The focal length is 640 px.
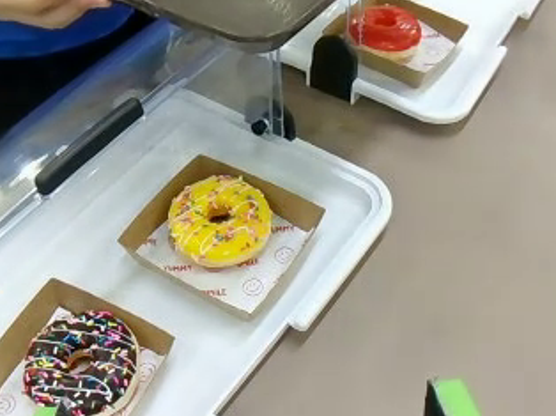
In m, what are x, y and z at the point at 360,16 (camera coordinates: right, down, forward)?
(0.104, -0.235, 0.764)

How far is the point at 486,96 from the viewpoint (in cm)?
73.6

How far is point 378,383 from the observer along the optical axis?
1.667 ft

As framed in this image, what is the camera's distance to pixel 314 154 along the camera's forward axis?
2.073 ft

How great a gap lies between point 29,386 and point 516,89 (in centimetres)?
63.1

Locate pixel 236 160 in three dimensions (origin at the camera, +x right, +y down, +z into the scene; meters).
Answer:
(-0.042, -0.048, 0.644)

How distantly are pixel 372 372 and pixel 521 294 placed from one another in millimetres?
165

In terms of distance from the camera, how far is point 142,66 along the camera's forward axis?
0.648 m

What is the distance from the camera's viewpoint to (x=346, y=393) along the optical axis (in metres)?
0.502

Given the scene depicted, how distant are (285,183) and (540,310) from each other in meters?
0.272

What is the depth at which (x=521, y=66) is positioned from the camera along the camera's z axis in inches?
30.52

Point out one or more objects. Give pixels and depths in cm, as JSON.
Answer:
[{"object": "sprinkled donut", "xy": [82, 365], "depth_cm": 46.3}]

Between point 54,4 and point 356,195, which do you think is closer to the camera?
point 54,4

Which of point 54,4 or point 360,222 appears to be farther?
point 360,222

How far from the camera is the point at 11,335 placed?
491 millimetres

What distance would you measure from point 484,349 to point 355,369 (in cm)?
11.6

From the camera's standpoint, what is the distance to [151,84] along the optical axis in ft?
2.201

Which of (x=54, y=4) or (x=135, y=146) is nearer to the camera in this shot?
(x=54, y=4)
